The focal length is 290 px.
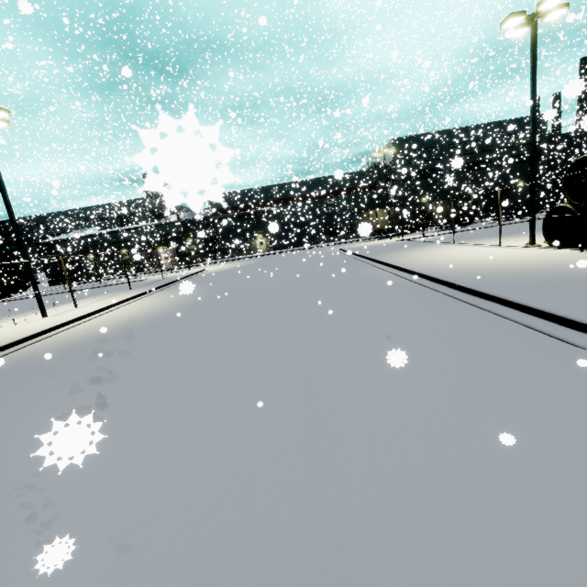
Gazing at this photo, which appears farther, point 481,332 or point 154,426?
point 481,332

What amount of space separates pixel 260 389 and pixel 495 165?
5968 cm

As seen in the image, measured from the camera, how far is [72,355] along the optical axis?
343 inches

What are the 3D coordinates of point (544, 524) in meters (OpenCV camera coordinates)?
(1.94, 1.78, 2.27)

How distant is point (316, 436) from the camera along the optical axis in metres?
3.62

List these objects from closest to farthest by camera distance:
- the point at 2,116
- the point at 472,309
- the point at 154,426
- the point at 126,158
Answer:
the point at 126,158 < the point at 154,426 < the point at 472,309 < the point at 2,116

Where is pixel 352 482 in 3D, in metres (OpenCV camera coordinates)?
(0.58, 1.86, 2.89)

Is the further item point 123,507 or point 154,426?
point 154,426

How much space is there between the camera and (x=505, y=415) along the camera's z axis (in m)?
3.49

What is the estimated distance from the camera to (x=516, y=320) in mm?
6047

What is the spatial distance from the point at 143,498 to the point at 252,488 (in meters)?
1.18

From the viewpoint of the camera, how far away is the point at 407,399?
4.09 meters

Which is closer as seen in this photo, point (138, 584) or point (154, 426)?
point (138, 584)

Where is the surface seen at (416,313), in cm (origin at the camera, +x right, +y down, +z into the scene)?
(322, 52, 767)

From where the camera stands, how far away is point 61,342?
1051 centimetres

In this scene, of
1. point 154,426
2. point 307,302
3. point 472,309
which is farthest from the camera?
point 307,302

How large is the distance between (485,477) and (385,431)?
1.04m

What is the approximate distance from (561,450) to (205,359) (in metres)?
6.00

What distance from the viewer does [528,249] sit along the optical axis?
558 inches

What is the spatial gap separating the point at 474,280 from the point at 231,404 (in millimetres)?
8210

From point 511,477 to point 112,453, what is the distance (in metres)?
4.59

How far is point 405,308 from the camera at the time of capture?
26.9 ft

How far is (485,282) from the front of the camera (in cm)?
865
